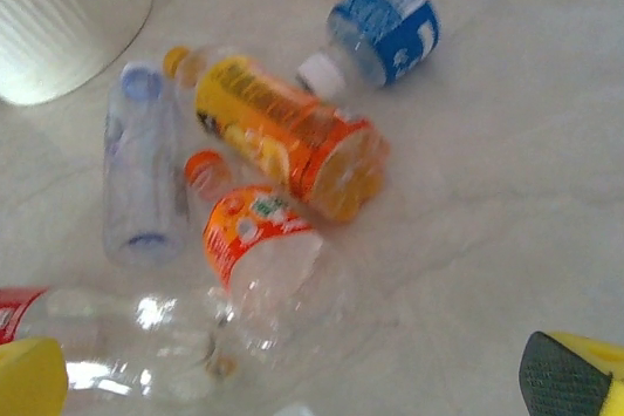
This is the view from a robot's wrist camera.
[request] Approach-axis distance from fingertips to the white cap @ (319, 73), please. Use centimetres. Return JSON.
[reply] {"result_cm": 23.2}
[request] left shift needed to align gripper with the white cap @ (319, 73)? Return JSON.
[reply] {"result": false}
